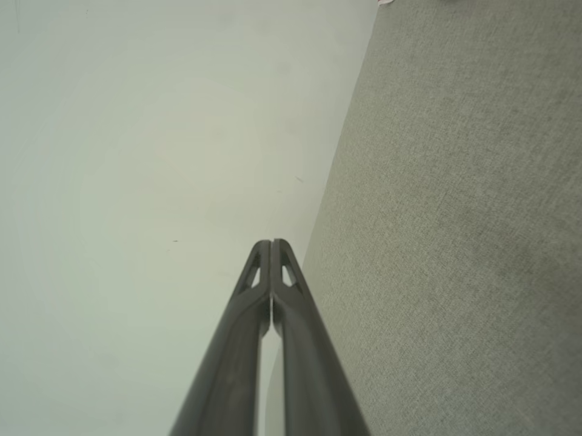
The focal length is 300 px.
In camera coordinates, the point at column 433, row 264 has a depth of 19.0 centimeters.
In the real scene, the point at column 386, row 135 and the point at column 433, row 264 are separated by 14.2 centimeters, point to point.
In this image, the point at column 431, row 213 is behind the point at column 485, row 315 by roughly 5.0 centimeters.
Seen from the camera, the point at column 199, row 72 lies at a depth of 52.3 centimeters.
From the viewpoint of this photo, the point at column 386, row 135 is 28.4 centimeters away.
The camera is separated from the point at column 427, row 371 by 17.8 centimeters.
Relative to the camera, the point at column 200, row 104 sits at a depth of 54.0 centimeters.
